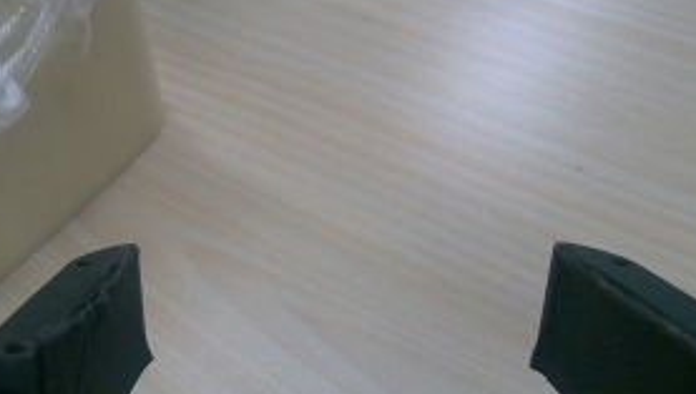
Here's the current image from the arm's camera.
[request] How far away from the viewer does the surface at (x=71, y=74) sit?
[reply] About 0.175 m.
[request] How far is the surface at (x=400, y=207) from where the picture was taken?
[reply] The depth is 0.224 m.
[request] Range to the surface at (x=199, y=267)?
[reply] Close to 0.201 m.
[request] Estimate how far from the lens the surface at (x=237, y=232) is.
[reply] The camera is 0.211 m from the surface at (x=237, y=232).
